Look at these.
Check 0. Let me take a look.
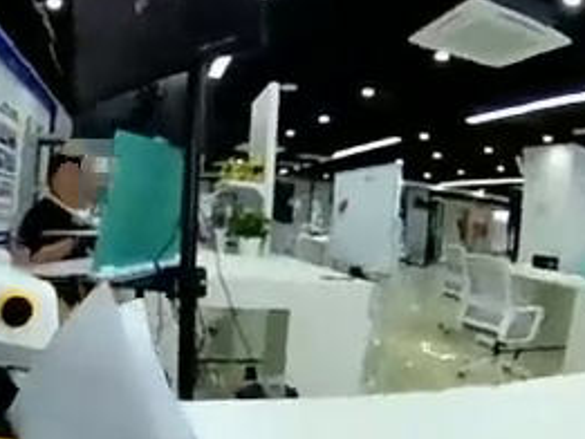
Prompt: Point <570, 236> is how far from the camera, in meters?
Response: 5.31 m

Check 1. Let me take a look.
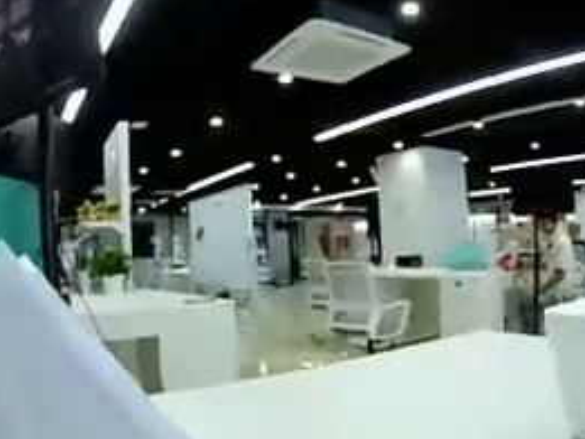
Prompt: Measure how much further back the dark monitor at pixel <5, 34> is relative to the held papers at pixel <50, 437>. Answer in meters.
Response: 0.56 m

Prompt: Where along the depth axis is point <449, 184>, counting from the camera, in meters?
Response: 5.51 m

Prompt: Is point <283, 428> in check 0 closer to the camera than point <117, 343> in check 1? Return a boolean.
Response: True

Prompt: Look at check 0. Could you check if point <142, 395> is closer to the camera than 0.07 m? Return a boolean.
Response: False

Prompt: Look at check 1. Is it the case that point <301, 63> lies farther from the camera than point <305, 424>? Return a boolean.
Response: True

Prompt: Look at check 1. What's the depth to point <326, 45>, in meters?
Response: 3.33 m

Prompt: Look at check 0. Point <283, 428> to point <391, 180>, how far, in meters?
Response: 2.15 m

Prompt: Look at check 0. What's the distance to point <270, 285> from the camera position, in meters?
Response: 2.06 m

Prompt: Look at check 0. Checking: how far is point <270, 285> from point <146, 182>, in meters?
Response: 1.27 m

